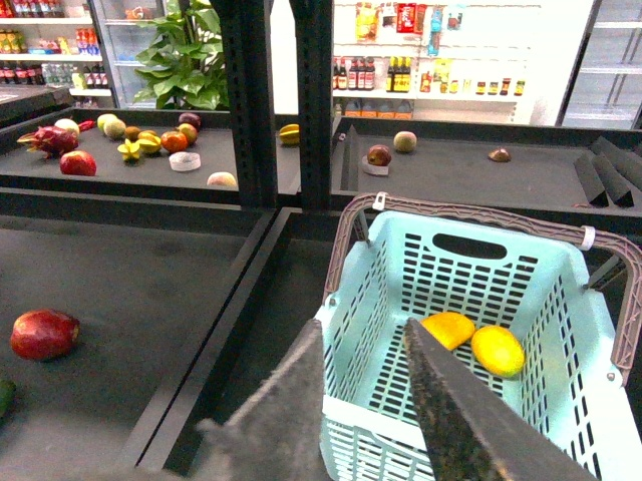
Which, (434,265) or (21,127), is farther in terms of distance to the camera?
(21,127)

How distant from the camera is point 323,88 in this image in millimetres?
798

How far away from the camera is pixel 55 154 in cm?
143.4

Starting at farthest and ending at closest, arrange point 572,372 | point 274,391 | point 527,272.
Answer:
point 527,272 → point 572,372 → point 274,391

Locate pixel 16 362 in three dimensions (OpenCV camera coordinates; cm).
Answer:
(-47.2, 18.1, 61.7)

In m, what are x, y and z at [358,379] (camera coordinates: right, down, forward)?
(0.053, 0.185, 0.557)

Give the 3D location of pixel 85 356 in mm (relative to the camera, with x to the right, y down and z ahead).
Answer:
(-372, 175, 629)

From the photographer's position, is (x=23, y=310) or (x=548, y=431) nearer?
(x=548, y=431)

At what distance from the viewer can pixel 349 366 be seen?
1.678 ft

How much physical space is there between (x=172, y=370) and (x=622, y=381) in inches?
20.02

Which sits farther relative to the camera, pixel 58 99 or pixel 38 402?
pixel 58 99

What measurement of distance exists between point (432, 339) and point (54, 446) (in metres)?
0.597

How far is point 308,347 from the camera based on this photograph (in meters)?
0.095

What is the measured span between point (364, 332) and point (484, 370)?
201 mm

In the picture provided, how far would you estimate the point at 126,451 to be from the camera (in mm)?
457

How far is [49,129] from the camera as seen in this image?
140.5 cm

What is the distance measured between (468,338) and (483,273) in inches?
4.10

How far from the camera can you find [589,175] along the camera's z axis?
121.0 centimetres

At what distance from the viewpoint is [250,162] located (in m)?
0.879

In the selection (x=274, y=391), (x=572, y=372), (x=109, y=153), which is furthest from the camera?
(x=109, y=153)

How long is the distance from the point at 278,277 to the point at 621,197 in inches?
38.72

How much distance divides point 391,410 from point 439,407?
0.514 m

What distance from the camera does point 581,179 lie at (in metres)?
1.244
